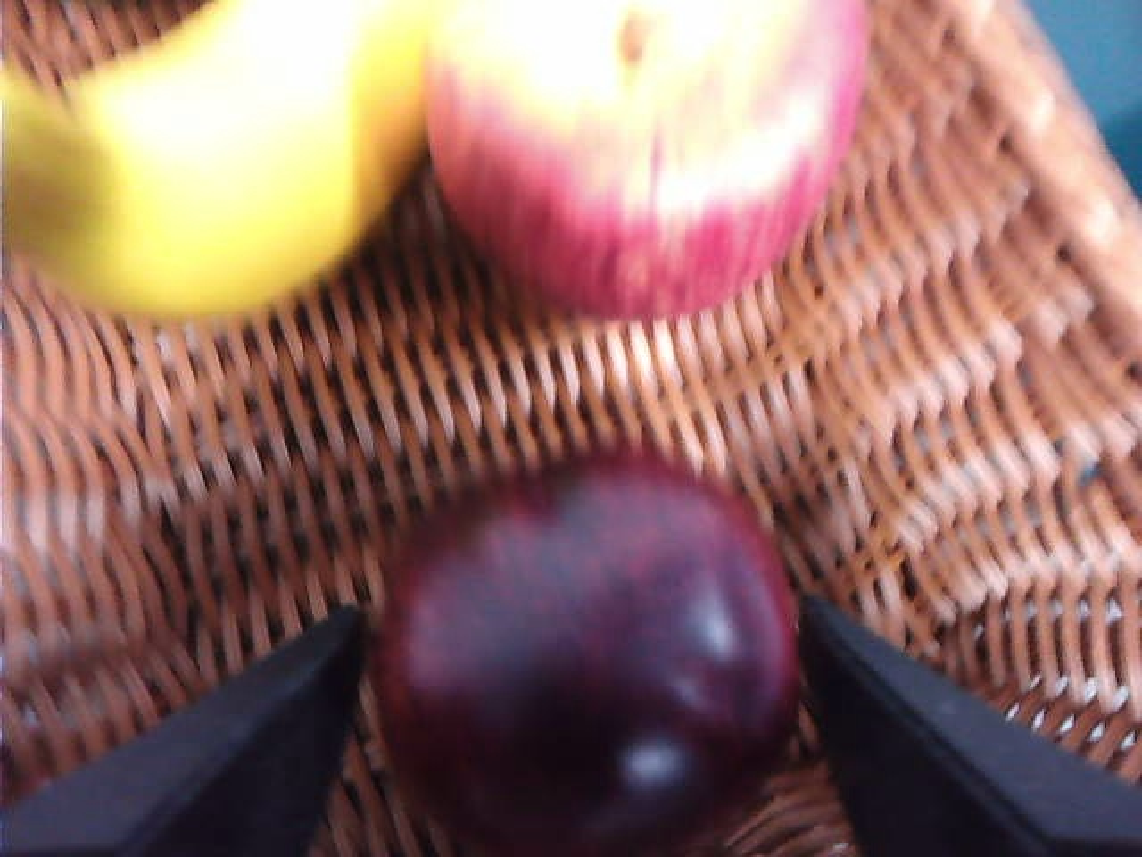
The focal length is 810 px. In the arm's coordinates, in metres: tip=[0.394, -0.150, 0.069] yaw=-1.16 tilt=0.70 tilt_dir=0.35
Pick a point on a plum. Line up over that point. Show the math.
Plum: at (589, 679)
Where the gripper would land: (590, 624)
Gap right in the image ≈ -0.002 m
Gap up in the image ≈ -0.009 m
Image right, in the arm's axes = (cos(yaw), sin(yaw)) = (cos(-1.16), sin(-1.16)) = (0.399, -0.917)
Image up, in the arm's axes = (-sin(yaw), cos(yaw)) = (0.917, 0.399)
Move = gap right × image right + gap up × image up = -0.002 × (0.399, -0.917) + (-0.009) × (0.917, 0.399) = (-0.009, -0.002) m
Target = tip + move = (0.394, -0.150) + (-0.009, -0.002) = (0.385, -0.152) m
Distance to move = √((-0.009)² + (-0.002)²) = 0.009 m
Lined up before the move (within 0.02 m)? 0.009 < 0.02, so yes
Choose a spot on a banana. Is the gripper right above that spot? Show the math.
Banana: at (216, 161)
Where the gripper would land: (590, 624)
Gap right in the image ≈ -0.051 m
Gap up in the image ≈ 0.057 m
Image right, in the arm's axes = (cos(yaw), sin(yaw)) = (cos(-1.16), sin(-1.16)) = (0.399, -0.917)
Image up, in the arm's axes = (-sin(yaw), cos(yaw)) = (0.917, 0.399)
Move = gap right × image right + gap up × image up = -0.051 × (0.399, -0.917) + 0.057 × (0.917, 0.399) = (0.032, 0.070) m
Target = tip + move = (0.394, -0.150) + (0.032, 0.070) = (0.426, -0.080) m
Distance to move = √(0.032² + 0.070²) = 0.077 m
Lined up (within 0.02 m)? 0.077 ≥ 0.02, so no
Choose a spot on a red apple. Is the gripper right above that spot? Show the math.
Red apple: at (643, 145)
Where the gripper would land: (590, 624)
Gap right in the image ≈ 0.005 m
Gap up in the image ≈ 0.060 m
Image right, in the arm's axes = (cos(yaw), sin(yaw)) = (cos(-1.16), sin(-1.16)) = (0.399, -0.917)
Image up, in the arm's axes = (-sin(yaw), cos(yaw)) = (0.917, 0.399)
Move = gap right × image right + gap up × image up = 0.005 × (0.399, -0.917) + 0.060 × (0.917, 0.399) = (0.057, 0.019) m
Target = tip + move = (0.394, -0.150) + (0.057, 0.019) = (0.451, -0.131) m
Distance to move = √(0.057² + 0.019²) = 0.060 m
Lined up (within 0.02 m)? 0.060 ≥ 0.02, so no
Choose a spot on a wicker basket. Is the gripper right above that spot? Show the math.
Wicker basket: at (928, 395)
Where the gripper would land: (590, 624)
Gap right in the image ≈ 0.063 m
Gap up in the image ≈ 0.041 m
Image right, in the arm's axes = (cos(yaw), sin(yaw)) = (cos(-1.16), sin(-1.16)) = (0.399, -0.917)
Image up, in the arm's axes = (-sin(yaw), cos(yaw)) = (0.917, 0.399)
Move = gap right × image right + gap up × image up = 0.063 × (0.399, -0.917) + 0.041 × (0.917, 0.399) = (0.063, -0.041) m
Target = tip + move = (0.394, -0.150) + (0.063, -0.041) = (0.457, -0.191) m
Distance to move = √(0.063² + (-0.041)²) = 0.075 m
Lined up (within 0.02 m)? 0.075 ≥ 0.02, so no
